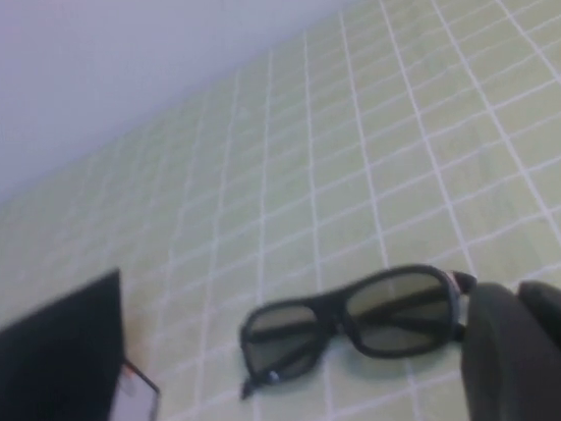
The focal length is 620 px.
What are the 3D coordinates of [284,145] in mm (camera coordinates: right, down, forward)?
(4, -62, 590)

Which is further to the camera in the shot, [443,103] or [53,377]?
[443,103]

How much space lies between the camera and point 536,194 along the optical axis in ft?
1.21

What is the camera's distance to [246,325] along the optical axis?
15.75 inches

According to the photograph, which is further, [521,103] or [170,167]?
[170,167]

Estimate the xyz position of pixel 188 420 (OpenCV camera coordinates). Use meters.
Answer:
(-0.059, 0.135, 0.396)

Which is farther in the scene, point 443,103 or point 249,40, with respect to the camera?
point 249,40

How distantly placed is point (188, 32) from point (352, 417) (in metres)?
0.59

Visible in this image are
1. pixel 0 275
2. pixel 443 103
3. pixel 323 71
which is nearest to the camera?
pixel 443 103

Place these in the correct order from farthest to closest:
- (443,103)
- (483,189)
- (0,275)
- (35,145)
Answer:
(35,145) → (0,275) → (443,103) → (483,189)

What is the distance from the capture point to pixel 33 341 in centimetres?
45.7

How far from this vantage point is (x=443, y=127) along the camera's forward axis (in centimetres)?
46.8

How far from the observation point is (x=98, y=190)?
0.79 metres

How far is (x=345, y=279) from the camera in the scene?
0.41 m

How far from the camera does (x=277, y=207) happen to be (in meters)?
0.52

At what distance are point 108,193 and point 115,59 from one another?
0.610 feet

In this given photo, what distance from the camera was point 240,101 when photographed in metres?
0.73

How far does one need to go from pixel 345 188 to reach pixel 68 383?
0.802 ft

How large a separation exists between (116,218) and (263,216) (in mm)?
239

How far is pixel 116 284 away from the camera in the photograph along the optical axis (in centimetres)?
44.2

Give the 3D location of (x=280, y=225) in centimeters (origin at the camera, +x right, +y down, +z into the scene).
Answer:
(0.0, 1.2, 49.5)

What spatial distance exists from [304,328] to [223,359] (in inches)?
2.81

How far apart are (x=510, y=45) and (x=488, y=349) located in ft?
1.51
